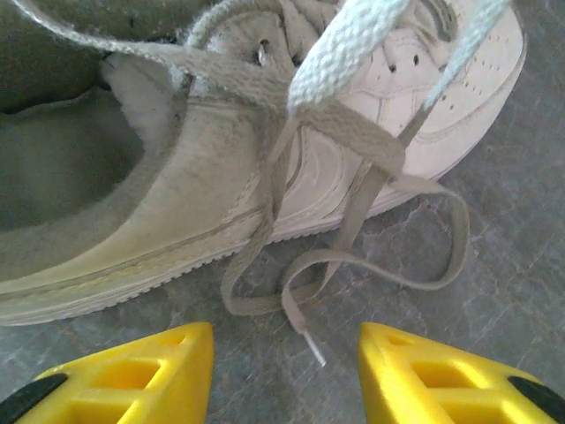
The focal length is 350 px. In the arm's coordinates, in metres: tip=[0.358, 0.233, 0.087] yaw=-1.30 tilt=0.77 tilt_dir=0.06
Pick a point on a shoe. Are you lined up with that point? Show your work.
Shoe: at (244, 159)
Spot straight below the gripper: (256, 328)
Offset right in the image ≈ -0.015 m
Offset up in the image ≈ 0.042 m
Image right, in the arm's axes = (cos(yaw), sin(yaw)) = (cos(-1.30), sin(-1.30)) = (0.267, -0.964)
Image up, in the arm's axes = (-sin(yaw), cos(yaw)) = (0.964, 0.267)
Move = offset right × image right + offset up × image up = -0.015 × (0.267, -0.964) + 0.042 × (0.964, 0.267) = (0.036, 0.026) m
Target = tip + move = (0.358, 0.233) + (0.036, 0.026) = (0.394, 0.259) m
Length of the move = √(0.036² + 0.026²) = 0.044 m
Lined up (within 0.02 m)? 0.044 ≥ 0.02, so no
